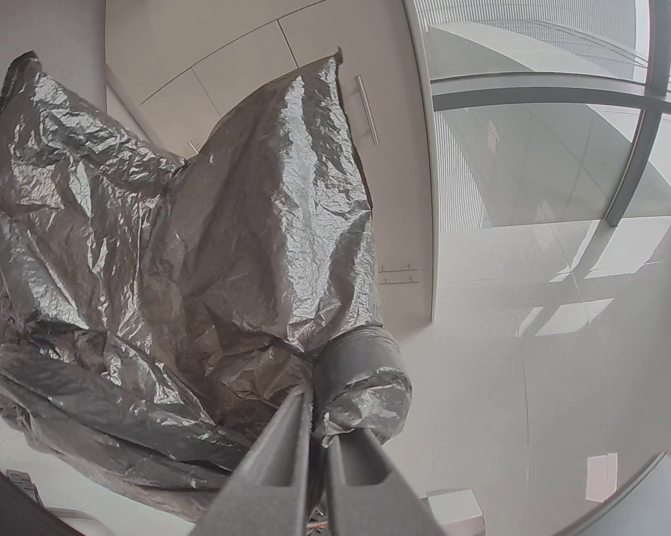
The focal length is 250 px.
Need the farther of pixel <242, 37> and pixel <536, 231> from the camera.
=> pixel <536, 231>
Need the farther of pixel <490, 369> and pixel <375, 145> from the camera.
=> pixel <490, 369>
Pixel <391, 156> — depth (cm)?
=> 54.5
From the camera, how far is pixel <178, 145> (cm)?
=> 57.0
